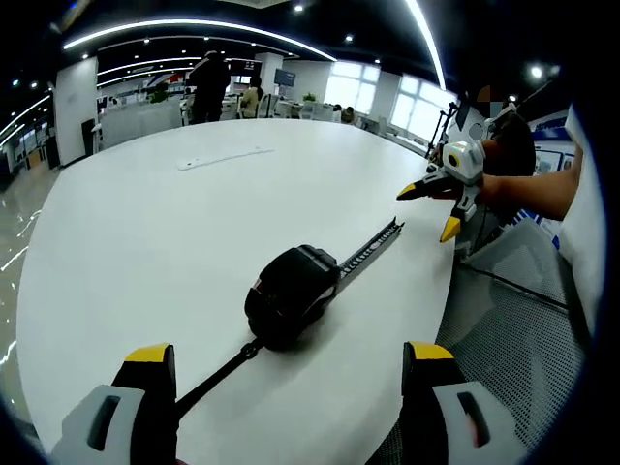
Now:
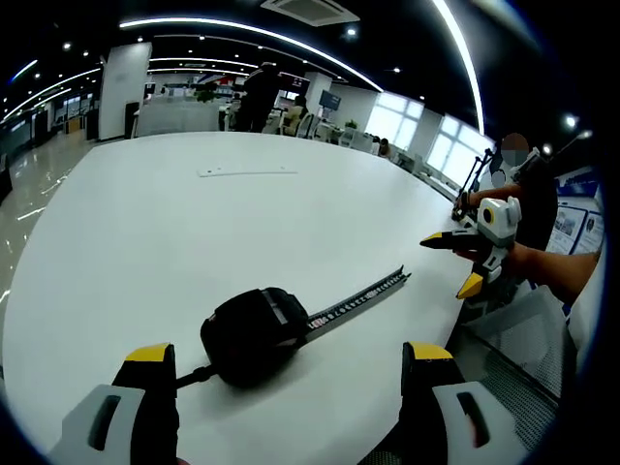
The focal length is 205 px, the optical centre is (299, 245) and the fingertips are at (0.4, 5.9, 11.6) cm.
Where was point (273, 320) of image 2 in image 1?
[317, 270]
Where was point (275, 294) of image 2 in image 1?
[308, 249]
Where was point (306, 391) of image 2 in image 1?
[346, 343]
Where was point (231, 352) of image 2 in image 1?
[279, 314]
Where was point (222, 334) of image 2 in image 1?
[270, 298]
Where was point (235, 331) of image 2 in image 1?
[280, 292]
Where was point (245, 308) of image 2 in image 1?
[289, 265]
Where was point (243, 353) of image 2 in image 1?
[292, 311]
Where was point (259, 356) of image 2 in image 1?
[304, 313]
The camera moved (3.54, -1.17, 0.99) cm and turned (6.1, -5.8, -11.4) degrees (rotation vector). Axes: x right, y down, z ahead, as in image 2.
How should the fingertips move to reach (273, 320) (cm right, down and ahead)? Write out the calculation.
Same point in image 1: (317, 270)
Lens distortion: small
Without the rotation = (317, 270) rotated by (-6.1, 5.8, 11.4) degrees = (331, 298)
Parallax in x = 331 − 273 = 58 px
Pixels from centre = 331 − 299 = 32 px
Depth = (focal length × move right − pixels from centre × move ahead) / parallax = (205 × 3.54 − 32 × 0.99) / 58 = (725.7 − 31.68) / 58 = 694.02 / 58 = 12.0 cm
Right of the camera ≈ -1.6 cm
Down from the camera ≈ 4.7 cm
From the fingertips = (right, down, depth) − fingertips = (-1.6, 4.7, 12.0) − (0.4, 5.9, 11.6) = (-2.0, -1.2, 0.4) cm
Between the fingers? maybe
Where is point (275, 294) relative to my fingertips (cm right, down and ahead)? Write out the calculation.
Same point in image 1: (308, 249)
Lens distortion: small
Without the rotation = (308, 249) rotated by (-6.1, 5.8, 11.4) degrees = (326, 275)
Parallax in x = 326 − 275 = 51 px
Pixels from centre = 326 − 299 = 27 px
Depth = (focal length × move right − pixels from centre × move ahead) / parallax = (205 × 3.54 − 27 × 0.99) / 51 = (725.7 − 26.73) / 51 = 698.97 / 51 = 13.7 cm
Right of the camera = (x − centre x) × depth / focal length = (275 − 299) × 13.7 / 205 = -1.6 cm
Down from the camera = (y − centre y) × depth / focal length = (294 − 245) × 13.7 / 205 = 3.3 cm
From the fingertips = (right, down, depth) − fingertips = (-1.6, 3.3, 13.7) − (0.4, 5.9, 11.6) = (-2.0, -2.6, 2.1) cm
Between the fingers? no
